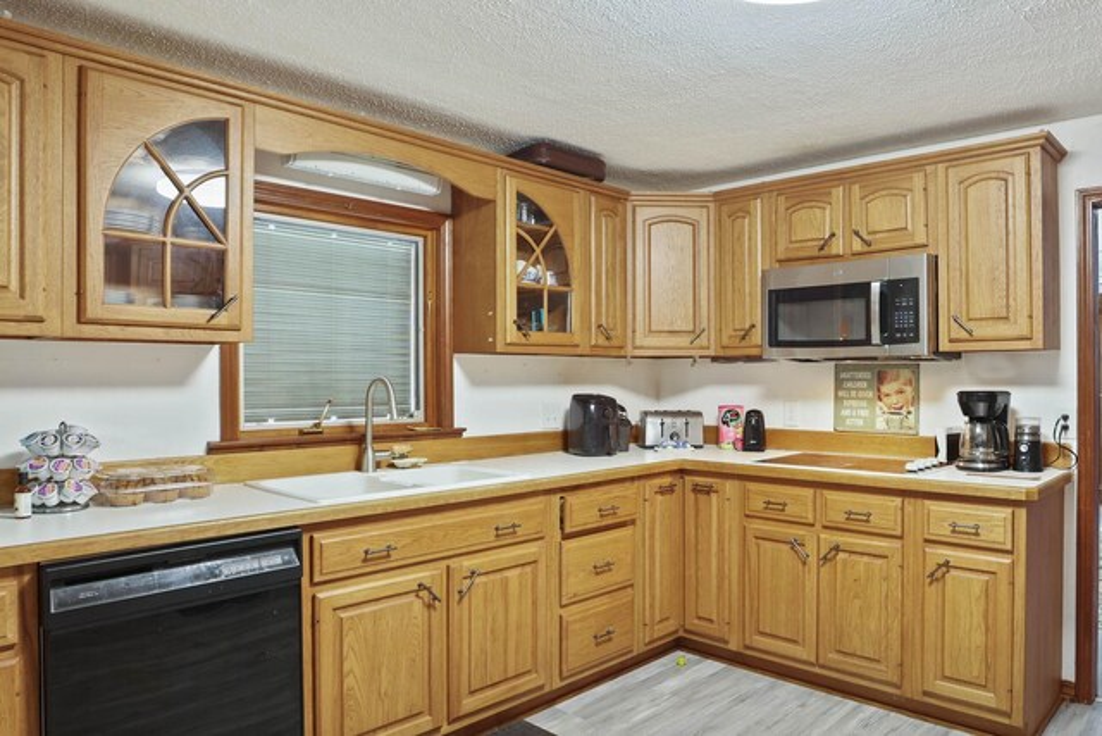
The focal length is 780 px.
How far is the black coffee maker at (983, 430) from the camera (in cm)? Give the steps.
Edges: (983, 389), (983, 471)
Physical size ~ 30.8 cm
Apparent size = 471 - 389 = 82 px
Depth = focal length * physical size / apparent size = 780 * 30.8 / 82 = 293.0 cm
